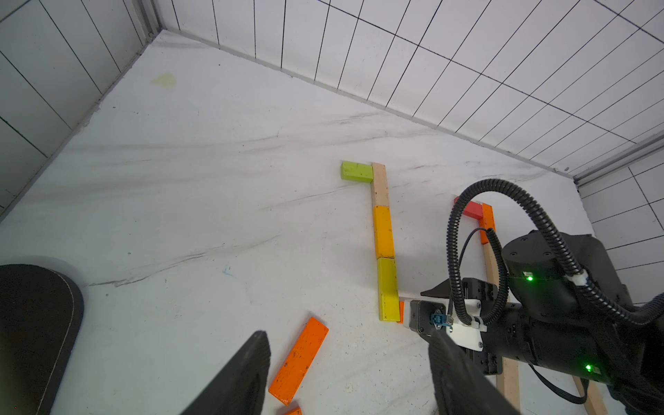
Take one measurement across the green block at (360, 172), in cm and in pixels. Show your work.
Physical size ≈ 6.3 cm
Opposite edges: (340, 169), (373, 174)
Size in pixels = sqrt((373 - 340)^2 + (174 - 169)^2) = 33 px
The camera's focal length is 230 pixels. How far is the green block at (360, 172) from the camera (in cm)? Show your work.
Depth = focal length * physical size / size in pixels = 230 * 6.3 / 33 = 43.9 cm
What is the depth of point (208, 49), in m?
0.459
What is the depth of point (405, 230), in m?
0.434
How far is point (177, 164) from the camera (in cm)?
35.3
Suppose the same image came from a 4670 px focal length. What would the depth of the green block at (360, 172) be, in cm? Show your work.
Depth = focal length * physical size / size in pixels = 4670 * 6.3 / 33 = 891.5 cm
